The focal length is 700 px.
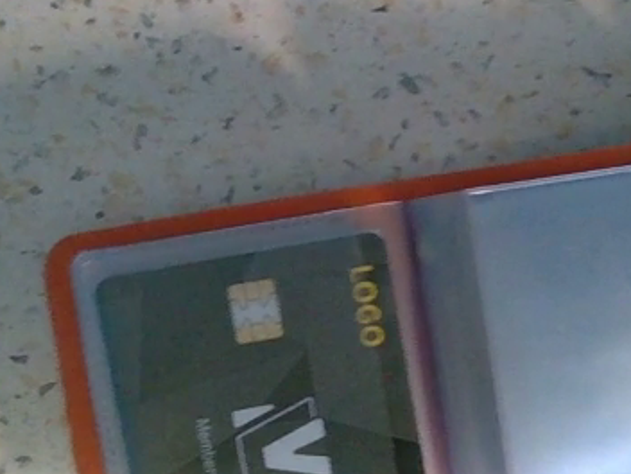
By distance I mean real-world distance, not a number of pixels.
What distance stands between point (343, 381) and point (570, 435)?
0.145 feet

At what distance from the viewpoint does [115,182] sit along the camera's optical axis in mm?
141

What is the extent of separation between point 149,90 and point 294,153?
31 mm

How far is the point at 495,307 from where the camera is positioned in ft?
0.423

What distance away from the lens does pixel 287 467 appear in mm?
129

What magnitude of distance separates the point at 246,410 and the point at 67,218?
5.1cm

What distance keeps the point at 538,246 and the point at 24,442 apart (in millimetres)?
106

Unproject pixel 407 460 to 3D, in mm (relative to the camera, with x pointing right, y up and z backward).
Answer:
(18, -42, -129)

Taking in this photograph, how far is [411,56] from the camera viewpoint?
0.472ft

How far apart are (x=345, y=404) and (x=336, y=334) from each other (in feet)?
0.044

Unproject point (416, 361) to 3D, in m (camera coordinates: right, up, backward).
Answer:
(0.019, -0.024, -0.131)

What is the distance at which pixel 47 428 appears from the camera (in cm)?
13.8

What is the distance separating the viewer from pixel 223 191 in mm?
141

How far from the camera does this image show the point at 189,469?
128mm

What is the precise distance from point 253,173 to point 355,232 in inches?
0.97

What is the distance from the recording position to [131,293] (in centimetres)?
13.0

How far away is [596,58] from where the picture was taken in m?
0.145

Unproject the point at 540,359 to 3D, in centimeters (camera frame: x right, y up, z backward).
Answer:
(4.2, -2.3, -12.7)
